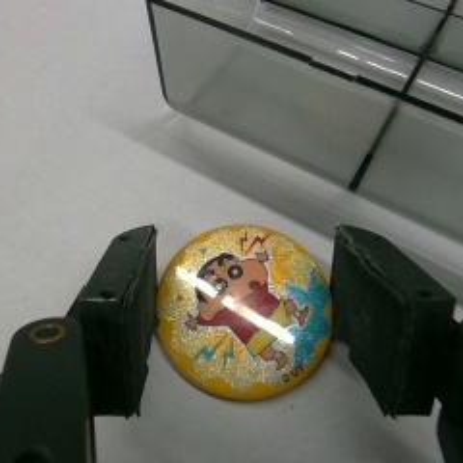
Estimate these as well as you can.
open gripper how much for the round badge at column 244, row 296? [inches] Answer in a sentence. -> Edge to edge, the round badge at column 244, row 296 spans 1.4 inches.
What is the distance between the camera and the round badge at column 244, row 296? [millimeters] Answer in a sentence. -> The round badge at column 244, row 296 is at a depth of 90 millimeters.
